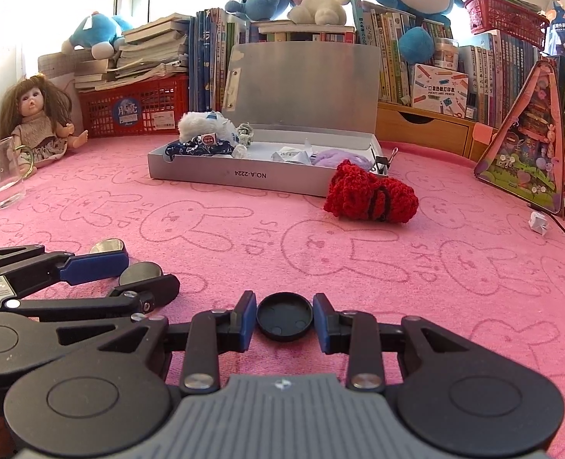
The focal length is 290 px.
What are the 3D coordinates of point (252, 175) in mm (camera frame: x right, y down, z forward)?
(-34, -60, 316)

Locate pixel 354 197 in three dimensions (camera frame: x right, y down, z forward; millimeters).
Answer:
(64, -29, 250)

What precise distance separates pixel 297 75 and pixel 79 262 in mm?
515

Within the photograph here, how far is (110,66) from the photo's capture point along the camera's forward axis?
54.2 cm

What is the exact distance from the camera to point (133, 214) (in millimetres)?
270

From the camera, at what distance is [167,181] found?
0.344 m

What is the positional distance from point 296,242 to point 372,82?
40.5cm

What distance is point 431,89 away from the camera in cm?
46.4

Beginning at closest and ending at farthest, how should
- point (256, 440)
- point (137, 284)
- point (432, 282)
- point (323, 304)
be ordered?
point (256, 440) → point (323, 304) → point (137, 284) → point (432, 282)

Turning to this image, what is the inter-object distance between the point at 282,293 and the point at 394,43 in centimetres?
59.5

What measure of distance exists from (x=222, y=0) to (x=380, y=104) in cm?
58.5

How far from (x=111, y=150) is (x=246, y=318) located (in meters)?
0.572

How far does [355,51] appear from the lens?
0.464 metres

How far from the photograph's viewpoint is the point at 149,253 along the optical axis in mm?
215

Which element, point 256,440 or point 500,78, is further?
point 500,78

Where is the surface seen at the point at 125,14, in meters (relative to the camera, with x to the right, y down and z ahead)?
(-0.536, -0.737, 0.657)

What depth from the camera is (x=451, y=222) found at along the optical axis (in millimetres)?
276

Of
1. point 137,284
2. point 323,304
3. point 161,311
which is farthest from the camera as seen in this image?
point 161,311

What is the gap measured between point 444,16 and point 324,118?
0.409 m

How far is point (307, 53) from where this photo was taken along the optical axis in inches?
19.44

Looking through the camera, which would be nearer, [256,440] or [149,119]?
[256,440]

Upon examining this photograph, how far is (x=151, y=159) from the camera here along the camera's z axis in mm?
336

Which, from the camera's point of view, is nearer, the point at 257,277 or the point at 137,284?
the point at 137,284
